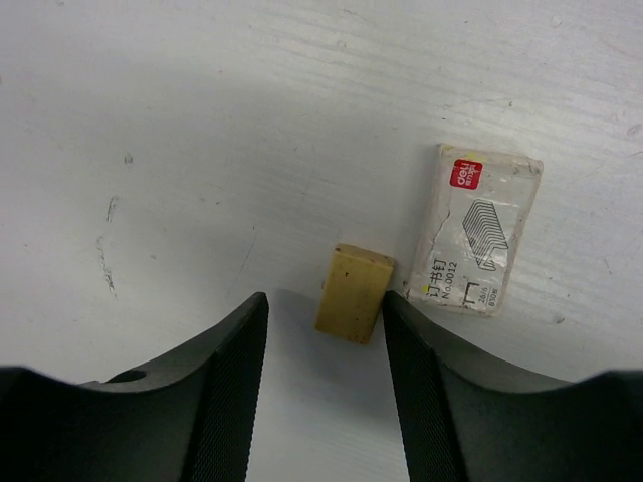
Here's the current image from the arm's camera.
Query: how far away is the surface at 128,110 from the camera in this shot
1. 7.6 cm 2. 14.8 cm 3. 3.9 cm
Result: 2
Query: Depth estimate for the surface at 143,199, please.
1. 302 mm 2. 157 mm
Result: 2
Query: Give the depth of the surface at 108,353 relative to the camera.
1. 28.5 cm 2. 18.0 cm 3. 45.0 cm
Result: 2
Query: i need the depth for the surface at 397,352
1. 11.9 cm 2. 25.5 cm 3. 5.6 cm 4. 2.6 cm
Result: 1
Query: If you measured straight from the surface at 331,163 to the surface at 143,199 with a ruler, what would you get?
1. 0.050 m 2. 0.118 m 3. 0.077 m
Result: 3
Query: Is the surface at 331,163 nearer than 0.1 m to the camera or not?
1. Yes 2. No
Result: 2
